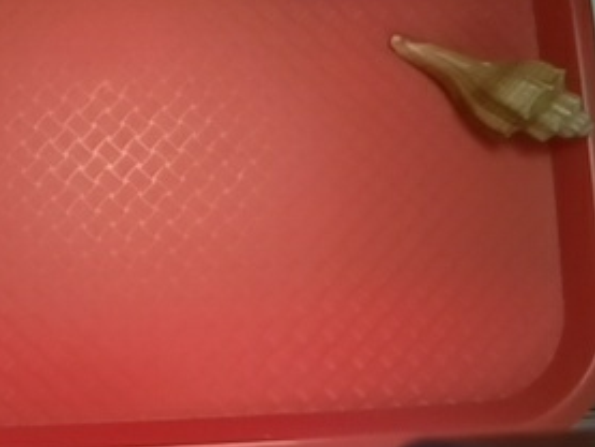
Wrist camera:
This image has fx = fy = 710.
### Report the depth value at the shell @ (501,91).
around 332 millimetres

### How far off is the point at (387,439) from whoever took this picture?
around 306 millimetres

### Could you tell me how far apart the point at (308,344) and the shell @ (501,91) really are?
around 136 millimetres

